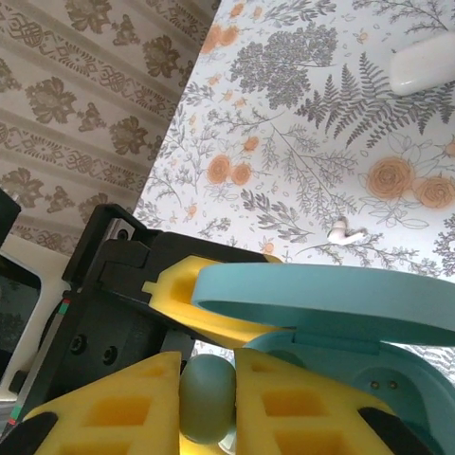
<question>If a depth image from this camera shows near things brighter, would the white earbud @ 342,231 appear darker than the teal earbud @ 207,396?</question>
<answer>yes</answer>
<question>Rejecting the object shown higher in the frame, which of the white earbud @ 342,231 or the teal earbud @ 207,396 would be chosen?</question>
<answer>the teal earbud</answer>
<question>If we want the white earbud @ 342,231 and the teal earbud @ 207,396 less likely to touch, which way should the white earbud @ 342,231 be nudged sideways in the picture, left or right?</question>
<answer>right</answer>
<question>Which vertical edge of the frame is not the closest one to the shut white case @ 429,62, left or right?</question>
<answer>left</answer>
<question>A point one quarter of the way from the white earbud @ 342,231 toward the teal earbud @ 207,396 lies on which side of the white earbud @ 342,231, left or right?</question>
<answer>left</answer>
